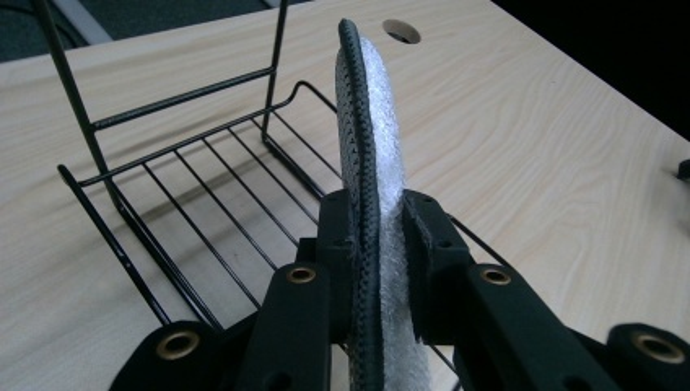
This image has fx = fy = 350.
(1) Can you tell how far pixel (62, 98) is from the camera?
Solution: It's 23.1 centimetres away.
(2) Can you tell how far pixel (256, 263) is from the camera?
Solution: It's 20.8 centimetres away.
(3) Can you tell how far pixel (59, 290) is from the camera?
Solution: It's 17.2 centimetres away.
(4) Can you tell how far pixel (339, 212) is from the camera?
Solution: It's 9.6 centimetres away.
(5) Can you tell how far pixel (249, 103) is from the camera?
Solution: It's 27.9 centimetres away.
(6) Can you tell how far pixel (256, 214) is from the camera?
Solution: It's 22.6 centimetres away.
